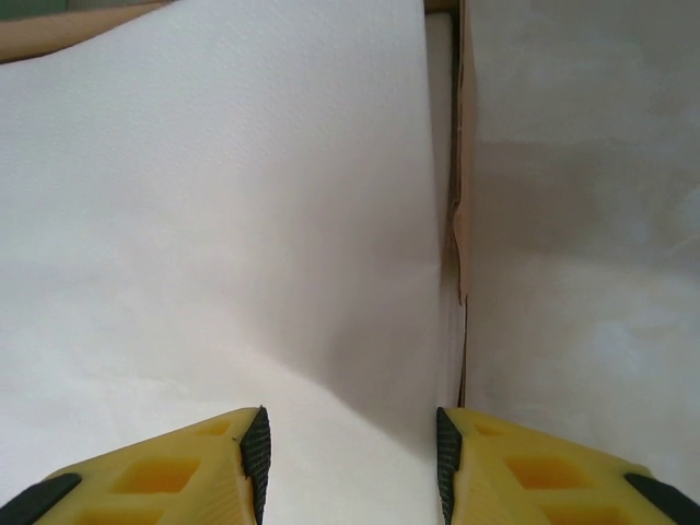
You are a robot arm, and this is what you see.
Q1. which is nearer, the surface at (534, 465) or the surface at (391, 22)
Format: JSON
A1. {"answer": "surface at (534, 465)"}

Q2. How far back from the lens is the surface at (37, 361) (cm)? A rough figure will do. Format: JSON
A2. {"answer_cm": 19}

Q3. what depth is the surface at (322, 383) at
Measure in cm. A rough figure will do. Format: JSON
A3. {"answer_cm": 16}

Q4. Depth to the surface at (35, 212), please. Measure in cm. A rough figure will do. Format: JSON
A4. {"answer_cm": 18}

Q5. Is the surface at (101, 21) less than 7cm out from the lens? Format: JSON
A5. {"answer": false}

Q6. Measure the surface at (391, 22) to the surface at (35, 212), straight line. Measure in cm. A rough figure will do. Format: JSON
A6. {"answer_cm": 16}

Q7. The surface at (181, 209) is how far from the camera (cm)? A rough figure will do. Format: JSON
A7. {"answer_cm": 16}

